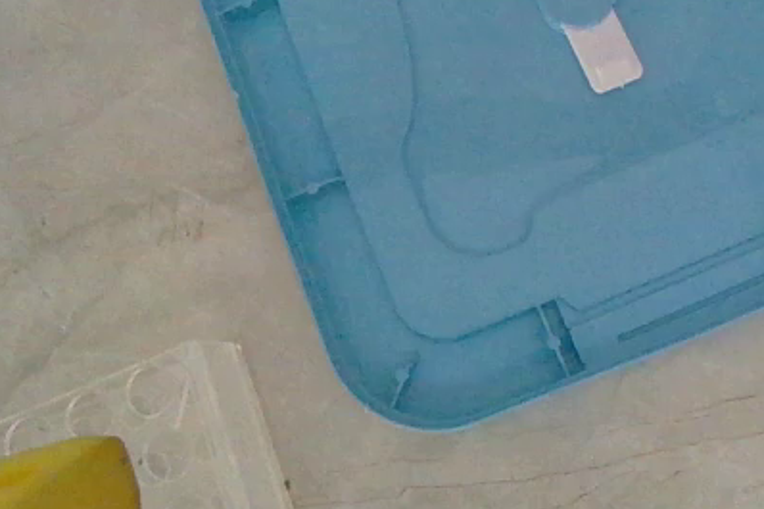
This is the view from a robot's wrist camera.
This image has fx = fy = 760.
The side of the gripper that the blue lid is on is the right.
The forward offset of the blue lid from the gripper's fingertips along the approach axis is nineteen centimetres.
